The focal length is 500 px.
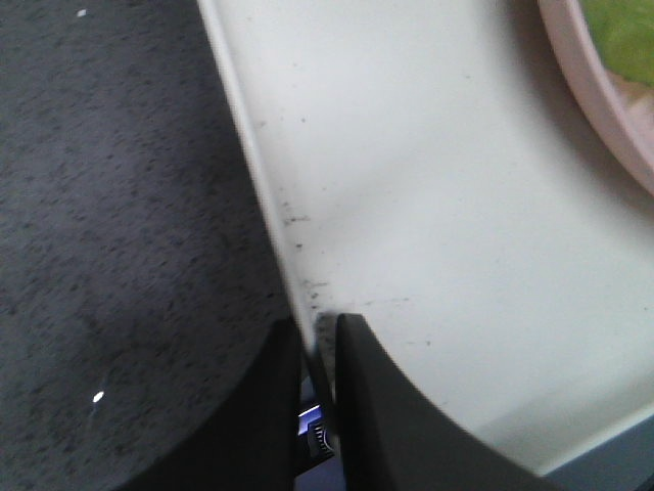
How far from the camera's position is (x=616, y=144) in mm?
153

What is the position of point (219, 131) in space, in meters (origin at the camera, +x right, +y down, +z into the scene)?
(-0.046, -0.044, 0.244)

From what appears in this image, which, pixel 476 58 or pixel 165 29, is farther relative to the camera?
pixel 165 29

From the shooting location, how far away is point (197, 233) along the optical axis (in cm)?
23.3

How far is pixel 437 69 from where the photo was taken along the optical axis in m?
0.147

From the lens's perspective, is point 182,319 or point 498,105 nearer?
point 498,105

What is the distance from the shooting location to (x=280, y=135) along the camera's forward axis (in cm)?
13.7

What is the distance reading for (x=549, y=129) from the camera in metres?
0.156

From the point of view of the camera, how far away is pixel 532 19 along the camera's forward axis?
15.6 cm

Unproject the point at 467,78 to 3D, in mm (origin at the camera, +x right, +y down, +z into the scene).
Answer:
(45, -43, 150)

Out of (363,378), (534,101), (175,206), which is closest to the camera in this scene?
(363,378)

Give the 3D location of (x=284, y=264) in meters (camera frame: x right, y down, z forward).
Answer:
(-0.008, 0.011, 0.136)

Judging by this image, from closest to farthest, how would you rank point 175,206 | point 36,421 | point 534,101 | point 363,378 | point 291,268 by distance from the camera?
point 363,378 → point 291,268 → point 534,101 → point 36,421 → point 175,206

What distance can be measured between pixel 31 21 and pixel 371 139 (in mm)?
182

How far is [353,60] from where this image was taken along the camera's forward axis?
0.461ft

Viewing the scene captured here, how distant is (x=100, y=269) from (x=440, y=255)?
5.85 inches

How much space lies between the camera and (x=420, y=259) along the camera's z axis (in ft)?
0.462

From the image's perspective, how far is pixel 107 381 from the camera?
21.0cm

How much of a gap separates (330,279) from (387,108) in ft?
0.166

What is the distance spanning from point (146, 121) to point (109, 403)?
0.125 m

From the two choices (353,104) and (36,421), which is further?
(36,421)

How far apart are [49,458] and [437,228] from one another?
6.82 inches

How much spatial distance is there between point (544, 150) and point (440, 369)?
0.241 ft
